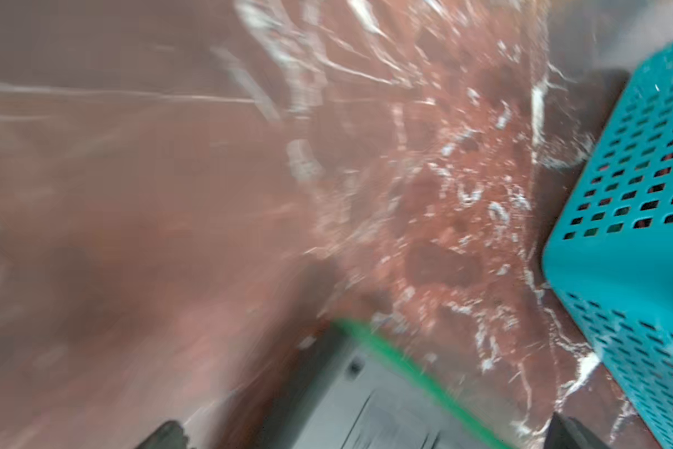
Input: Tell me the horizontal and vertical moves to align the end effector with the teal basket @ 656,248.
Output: 12.4 cm right, 0.6 cm up
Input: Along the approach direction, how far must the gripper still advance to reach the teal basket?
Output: 7.6 cm
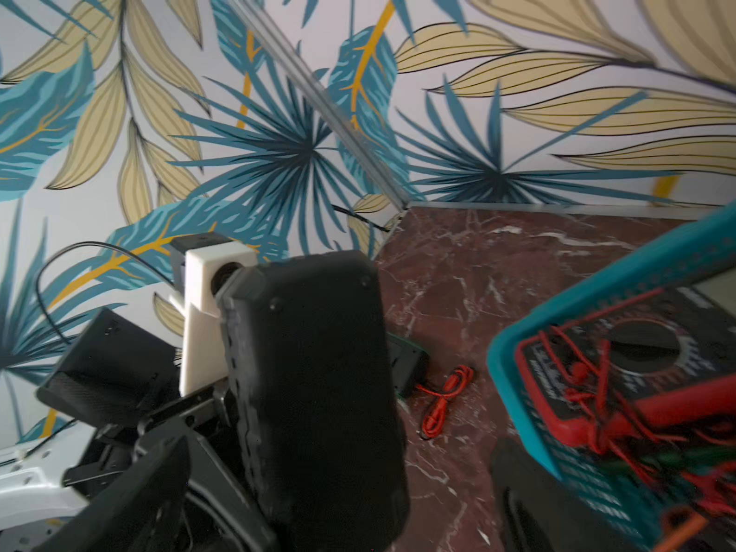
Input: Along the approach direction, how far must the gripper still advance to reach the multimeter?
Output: 11.0 cm
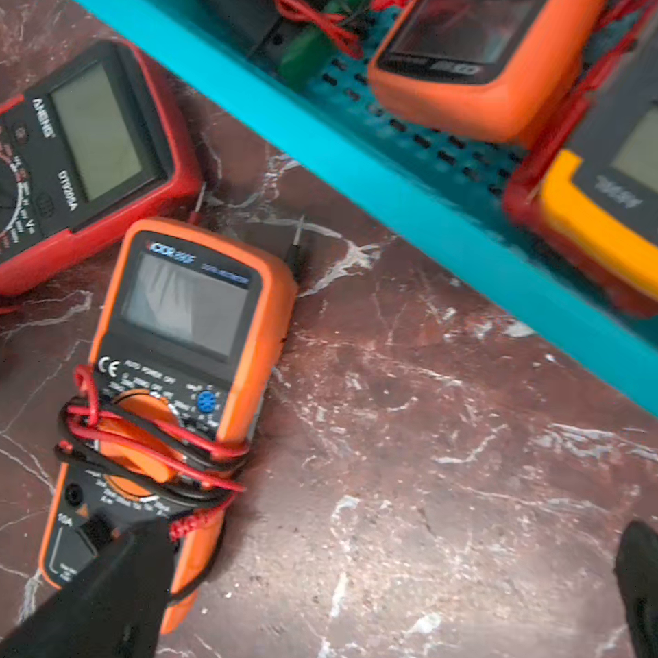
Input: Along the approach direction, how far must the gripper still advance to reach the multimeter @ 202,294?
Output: 12.1 cm
